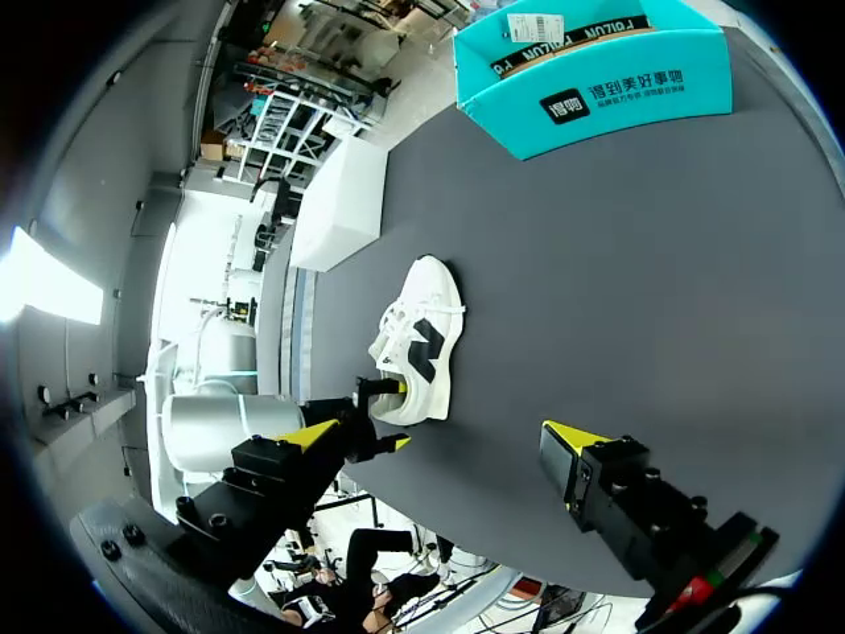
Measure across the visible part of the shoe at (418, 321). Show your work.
Physical size ≈ 27.8 cm
Opposite edges: (401, 424), (429, 257)
Apparent size = sqrt((429 - 401)^2 + (424 - 257)^2) = 169 px
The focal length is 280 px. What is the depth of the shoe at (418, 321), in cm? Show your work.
Depth = focal length * physical size / apparent size = 280 * 27.8 / 169 = 46.1 cm
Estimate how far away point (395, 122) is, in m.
2.369
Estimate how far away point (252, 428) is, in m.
0.250
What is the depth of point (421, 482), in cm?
49.8
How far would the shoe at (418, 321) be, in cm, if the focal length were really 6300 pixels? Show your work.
Depth = focal length * physical size / apparent size = 6300 * 27.8 / 169 = 1036.3 cm
